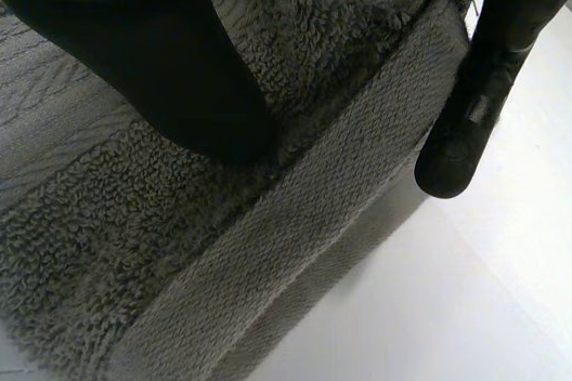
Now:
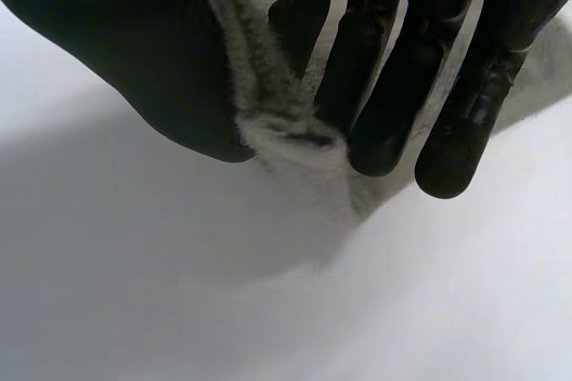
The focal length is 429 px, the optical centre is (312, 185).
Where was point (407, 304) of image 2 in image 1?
[423, 283]
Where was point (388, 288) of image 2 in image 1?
[399, 270]
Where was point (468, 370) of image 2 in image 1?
[500, 339]
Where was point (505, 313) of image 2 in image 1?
[516, 276]
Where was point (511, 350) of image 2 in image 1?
[533, 311]
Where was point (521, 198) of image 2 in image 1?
[497, 165]
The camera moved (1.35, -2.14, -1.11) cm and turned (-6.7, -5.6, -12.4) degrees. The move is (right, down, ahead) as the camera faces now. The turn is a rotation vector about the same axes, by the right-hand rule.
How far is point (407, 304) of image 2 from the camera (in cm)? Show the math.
In image 1: (423, 283)
Lens distortion: small
Corrected for the turn = (423, 283) rotated by (6.7, 5.6, 12.4) degrees = (447, 260)
Parallax in y = 260 − 304 = -44 px
Pixels from centre = 260 − 185 = 75 px
Depth = (focal length × move down − pixels from centre × move ahead) / parallax = (429 × (-2.14) − 75 × (-1.11)) / (-44) = (-918.06 − (-83.25)) / (-44) = -834.81 / (-44) = 19.0 cm
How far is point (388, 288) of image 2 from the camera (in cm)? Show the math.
In image 1: (399, 270)
Lens distortion: small
Corrected for the turn = (399, 270) rotated by (6.7, 5.6, 12.4) degrees = (426, 242)
Parallax in y = 242 − 288 = -46 px
Pixels from centre = 242 − 185 = 57 px
Depth = (focal length × move down − pixels from centre × move ahead) / parallax = (429 × (-2.14) − 57 × (-1.11)) / (-46) = (-918.06 − (-63.27)) / (-46) = -854.79 / (-46) = 18.6 cm
